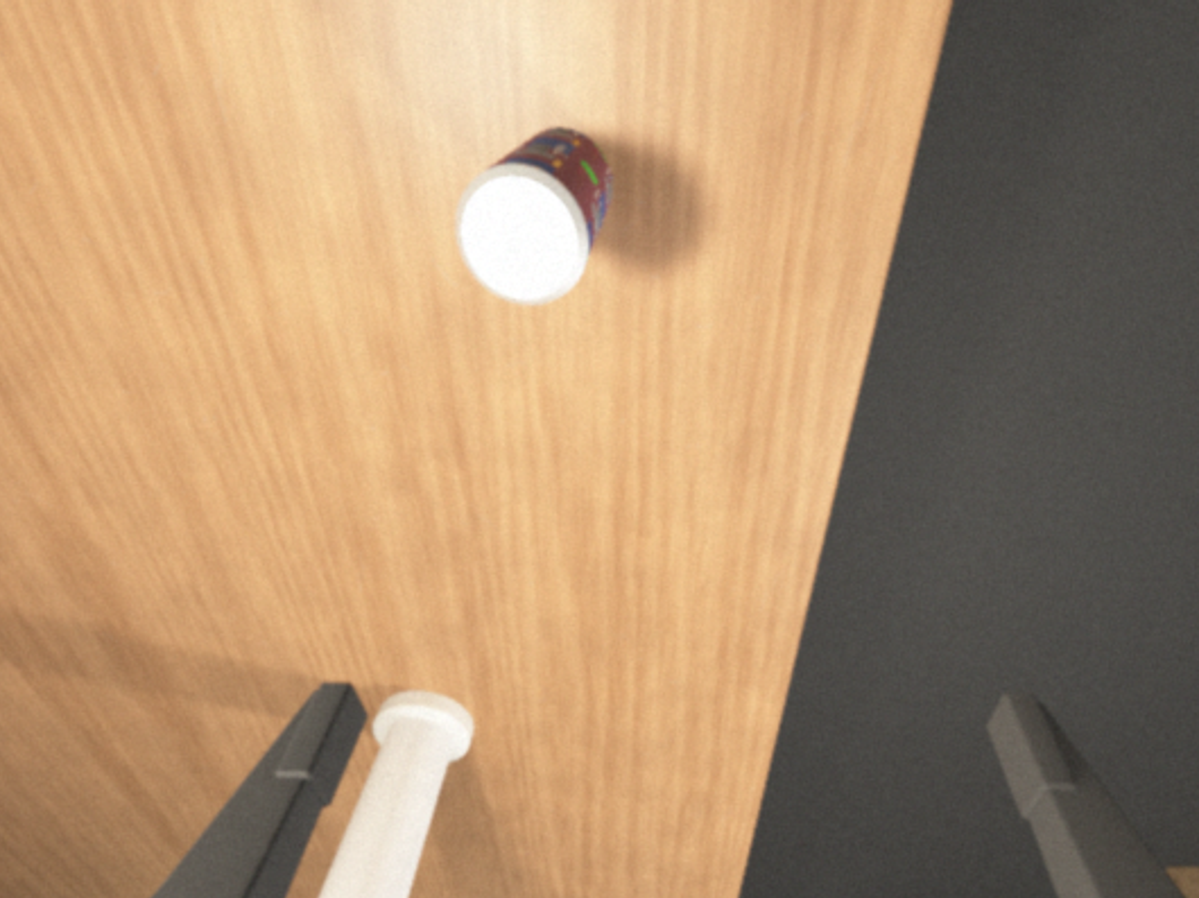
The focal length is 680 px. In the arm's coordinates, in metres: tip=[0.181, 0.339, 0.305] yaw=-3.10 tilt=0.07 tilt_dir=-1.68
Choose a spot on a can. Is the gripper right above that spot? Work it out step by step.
Can: pixel (535, 216)
Where the gripper would land: (679, 229)
Error right in the image ≈ -0.057 m
Error up in the image ≈ 0.034 m
Image right, in the arm's axes = (cos(yaw), sin(yaw)) = (cos(-3.10), sin(-3.10)) = (-0.999, -0.042)
Image up, in the arm's axes = (-sin(yaw), cos(yaw)) = (0.042, -0.999)
Move = error right × image right + error up × image up = -0.057 × (-0.999, -0.042) + 0.034 × (0.042, -0.999) = (0.058, -0.032) m
Target = tip + move = (0.181, 0.339) + (0.058, -0.032) = (0.239, 0.307) m
Length of the move = √(0.058² + (-0.032)²) = 0.066 m
Lined up (within 0.02 m)? 0.066 ≥ 0.02, so no
